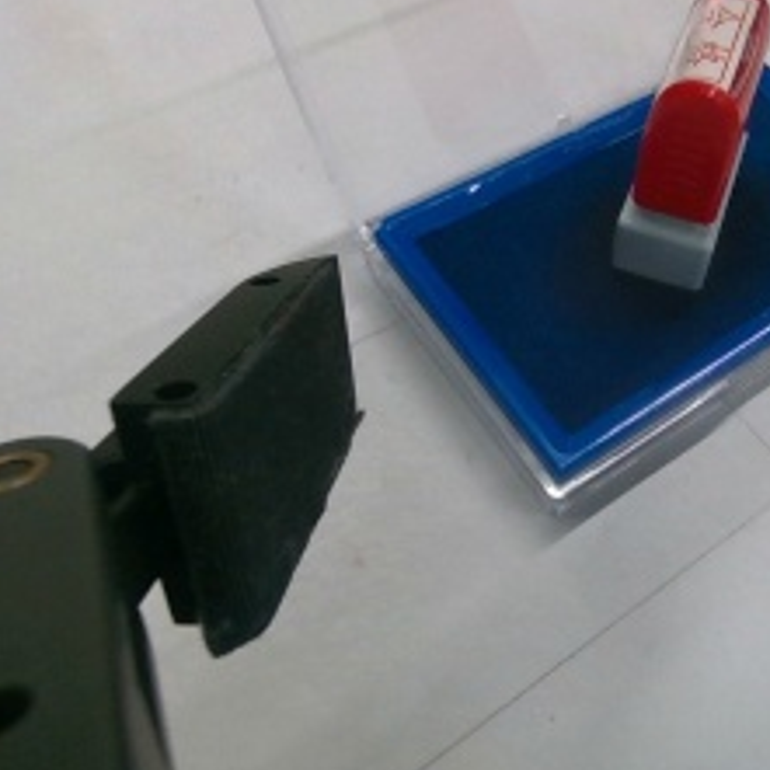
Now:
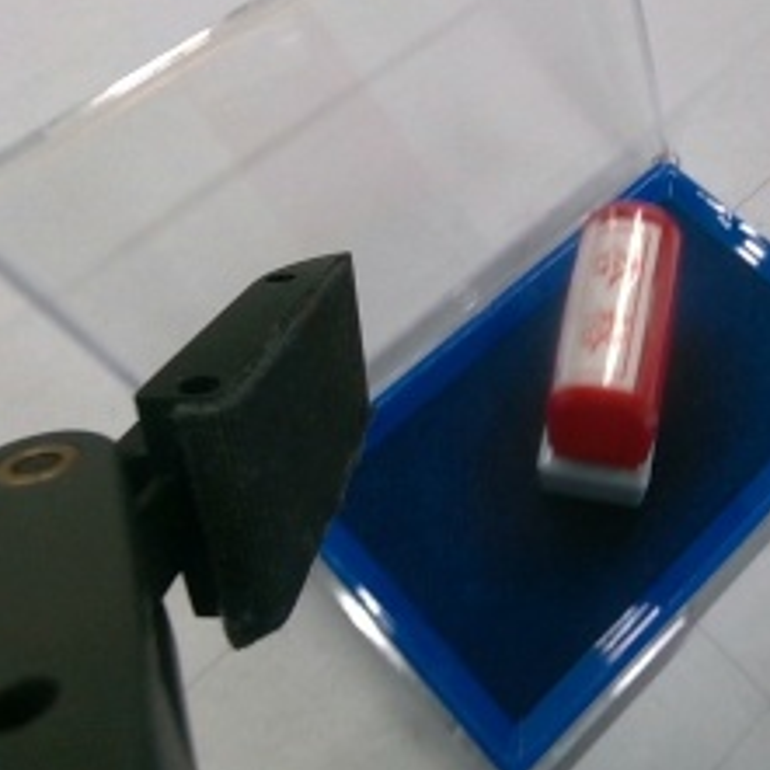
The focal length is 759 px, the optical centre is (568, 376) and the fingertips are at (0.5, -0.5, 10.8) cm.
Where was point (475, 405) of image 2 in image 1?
[560, 198]
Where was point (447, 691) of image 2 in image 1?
[509, 396]
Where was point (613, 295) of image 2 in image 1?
[715, 33]
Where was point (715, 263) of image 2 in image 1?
out of view
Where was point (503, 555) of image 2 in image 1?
[572, 308]
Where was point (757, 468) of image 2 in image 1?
out of view
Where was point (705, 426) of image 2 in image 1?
[762, 243]
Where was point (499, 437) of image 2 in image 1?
[580, 221]
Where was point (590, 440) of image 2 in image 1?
[675, 173]
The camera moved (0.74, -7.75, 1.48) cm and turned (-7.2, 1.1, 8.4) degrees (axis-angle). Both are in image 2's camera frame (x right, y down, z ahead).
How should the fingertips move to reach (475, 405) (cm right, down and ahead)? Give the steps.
In image 1: (560, 198)
Lens distortion: small
With the camera's turn undone = (560, 198) rotated by (7.2, -1.1, -8.4) degrees = (511, 98)
Disparity in y = 98 − 405 = -307 px
Pixels from centre = 98 − 376 = -278 px
Depth = (focal length × move down − pixels from centre × move ahead) / disparity = (759 × (-7.75) − (-278) × 1.48) / (-307) = (-5882.25 − (-411.44)) / (-307) = -5470.81 / (-307) = 17.8 cm
Right of the camera = (x − centre x) × depth / focal length = (475 − 568) × 17.8 / 759 = -2.2 cm
Down from the camera = (y − centre y) × depth / focal length = (405 − 376) × 17.8 / 759 = 0.7 cm
From the fingertips = (right, down, depth) − fingertips = (-2.2, 0.7, 17.8) − (0.5, -0.5, 10.8) = (-2.7, 1.2, 7.0) cm
Between the fingers? no
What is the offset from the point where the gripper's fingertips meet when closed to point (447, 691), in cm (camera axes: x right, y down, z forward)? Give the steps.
In image 1: (509, 396)
Lens distortion: small
With the camera's turn undone = (509, 396) rotated by (7.2, -1.1, -8.4) degrees = (491, 310)
Disparity in y = 310 − 691 = -381 px
Pixels from centre = 310 − 376 = -66 px
Depth = (focal length × move down − pixels from centre × move ahead) / disparity = (759 × (-7.75) − (-66) × 1.48) / (-381) = (-5882.25 − (-97.68)) / (-381) = -5784.57 / (-381) = 15.2 cm
Right of the camera = (x − centre x) × depth / focal length = (447 − 568) × 15.2 / 759 = -2.4 cm
Down from the camera = (y − centre y) × depth / focal length = (691 − 376) × 15.2 / 759 = 6.3 cm
From the fingertips = (right, down, depth) − fingertips = (-2.4, 6.3, 15.2) − (0.5, -0.5, 10.8) = (-2.9, 6.8, 4.4) cm
Between the fingers? no
